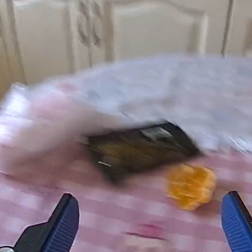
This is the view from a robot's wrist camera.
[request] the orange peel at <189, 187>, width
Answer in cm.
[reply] 4 centimetres
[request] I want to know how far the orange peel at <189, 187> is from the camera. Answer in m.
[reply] 0.22 metres
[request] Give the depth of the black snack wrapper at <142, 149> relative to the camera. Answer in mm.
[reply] 249 millimetres
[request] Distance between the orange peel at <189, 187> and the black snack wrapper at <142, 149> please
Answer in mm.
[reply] 53 millimetres
